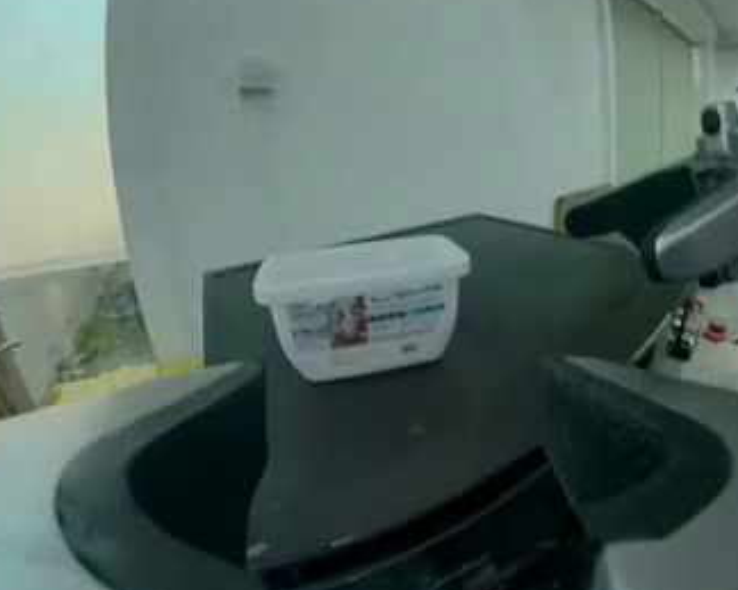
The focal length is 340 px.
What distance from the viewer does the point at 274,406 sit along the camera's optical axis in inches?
11.15

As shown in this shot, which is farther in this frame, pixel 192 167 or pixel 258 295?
pixel 192 167

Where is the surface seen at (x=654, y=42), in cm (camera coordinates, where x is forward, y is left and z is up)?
(187.2, -258.1, 208.8)

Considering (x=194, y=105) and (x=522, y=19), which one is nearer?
(x=194, y=105)

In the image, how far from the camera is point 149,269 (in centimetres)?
81.4

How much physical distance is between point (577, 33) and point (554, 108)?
1.660ft

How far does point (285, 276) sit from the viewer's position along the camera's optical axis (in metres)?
0.264

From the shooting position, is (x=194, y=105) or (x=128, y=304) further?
(x=128, y=304)

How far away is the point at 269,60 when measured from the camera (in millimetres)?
738

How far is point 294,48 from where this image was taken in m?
0.750

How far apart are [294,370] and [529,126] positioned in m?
1.419

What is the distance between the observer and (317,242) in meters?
1.002

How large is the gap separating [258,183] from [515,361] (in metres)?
0.788

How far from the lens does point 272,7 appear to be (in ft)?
2.221

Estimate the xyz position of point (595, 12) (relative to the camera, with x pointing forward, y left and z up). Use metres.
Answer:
(1.234, -1.288, 1.514)

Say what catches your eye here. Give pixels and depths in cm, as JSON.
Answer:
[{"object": "white lidded box", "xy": [363, 306], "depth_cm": 26.2}]

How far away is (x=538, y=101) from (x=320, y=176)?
41.93 inches

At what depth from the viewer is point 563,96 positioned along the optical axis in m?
1.294
